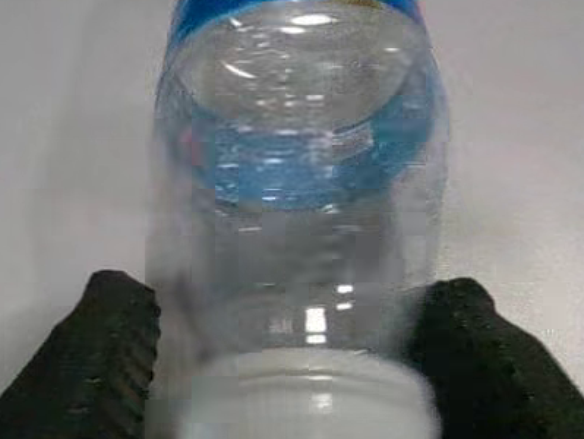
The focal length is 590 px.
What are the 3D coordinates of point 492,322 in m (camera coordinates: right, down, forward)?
(0.026, 0.013, 0.079)

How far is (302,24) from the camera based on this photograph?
97mm

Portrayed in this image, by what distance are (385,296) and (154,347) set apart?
3.5 centimetres

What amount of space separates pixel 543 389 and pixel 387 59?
5.4 cm

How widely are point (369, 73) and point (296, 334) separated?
0.144 ft

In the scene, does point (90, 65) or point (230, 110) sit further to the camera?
point (90, 65)

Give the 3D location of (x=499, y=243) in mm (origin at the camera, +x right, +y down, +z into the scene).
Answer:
(41, 5, 121)

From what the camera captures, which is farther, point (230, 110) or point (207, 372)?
point (230, 110)

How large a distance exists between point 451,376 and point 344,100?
0.044 m

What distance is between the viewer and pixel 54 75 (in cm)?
15.9

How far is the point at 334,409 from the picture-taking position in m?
0.064

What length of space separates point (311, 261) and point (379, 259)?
0.41 inches

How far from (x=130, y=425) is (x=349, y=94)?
0.058 metres

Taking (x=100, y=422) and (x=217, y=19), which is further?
(x=217, y=19)

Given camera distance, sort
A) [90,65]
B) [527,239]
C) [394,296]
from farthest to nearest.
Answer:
1. [90,65]
2. [527,239]
3. [394,296]

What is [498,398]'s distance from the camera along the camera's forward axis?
7.0cm

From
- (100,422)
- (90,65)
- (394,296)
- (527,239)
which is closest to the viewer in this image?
(100,422)

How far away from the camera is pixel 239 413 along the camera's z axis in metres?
0.065

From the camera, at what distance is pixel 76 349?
0.071m

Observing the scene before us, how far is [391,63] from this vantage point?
0.097 m

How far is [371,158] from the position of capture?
0.091m

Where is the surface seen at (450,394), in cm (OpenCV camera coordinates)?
(2.1, 2.3, 8.0)

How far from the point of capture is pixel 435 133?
10.9 cm
